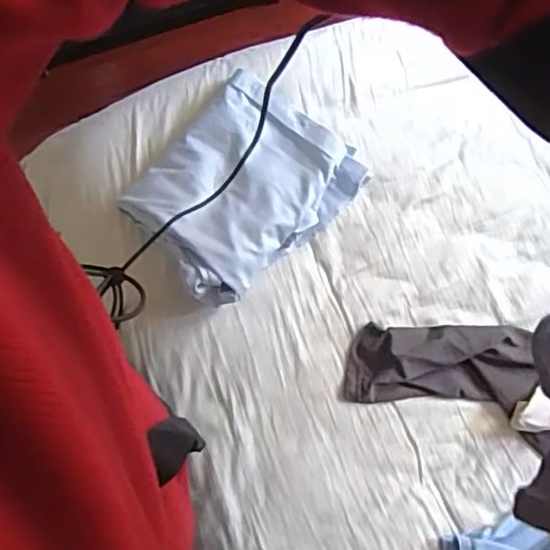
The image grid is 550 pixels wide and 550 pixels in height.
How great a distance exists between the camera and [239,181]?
0.842 m

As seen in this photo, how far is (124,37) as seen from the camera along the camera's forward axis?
1.657 metres

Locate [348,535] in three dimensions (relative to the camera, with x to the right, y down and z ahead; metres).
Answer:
(0.080, 0.286, 0.780)

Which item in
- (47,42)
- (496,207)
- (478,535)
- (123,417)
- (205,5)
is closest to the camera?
(47,42)

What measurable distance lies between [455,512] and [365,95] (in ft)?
1.808

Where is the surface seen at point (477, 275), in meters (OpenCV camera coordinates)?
(0.266, -0.003, 0.879)

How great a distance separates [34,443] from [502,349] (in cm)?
71.1

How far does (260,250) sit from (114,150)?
28.3 centimetres

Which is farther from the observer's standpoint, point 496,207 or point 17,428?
point 496,207

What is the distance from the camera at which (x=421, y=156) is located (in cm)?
91.9

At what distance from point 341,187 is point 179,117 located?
0.834ft

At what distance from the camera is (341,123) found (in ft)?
3.022

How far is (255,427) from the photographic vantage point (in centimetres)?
80.6

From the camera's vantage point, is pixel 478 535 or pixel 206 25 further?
pixel 206 25

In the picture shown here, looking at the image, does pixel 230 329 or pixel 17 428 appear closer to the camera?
pixel 17 428

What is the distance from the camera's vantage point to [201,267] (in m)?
0.789

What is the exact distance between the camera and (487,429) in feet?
2.715

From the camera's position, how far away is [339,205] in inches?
35.13

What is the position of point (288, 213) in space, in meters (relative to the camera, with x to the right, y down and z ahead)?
(0.016, -0.080, 0.821)

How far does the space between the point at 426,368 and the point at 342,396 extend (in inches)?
4.24

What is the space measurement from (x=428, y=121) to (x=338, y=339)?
0.351 m

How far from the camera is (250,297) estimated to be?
2.753 ft

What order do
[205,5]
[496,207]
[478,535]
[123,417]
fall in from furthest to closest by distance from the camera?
[205,5] → [496,207] → [478,535] → [123,417]
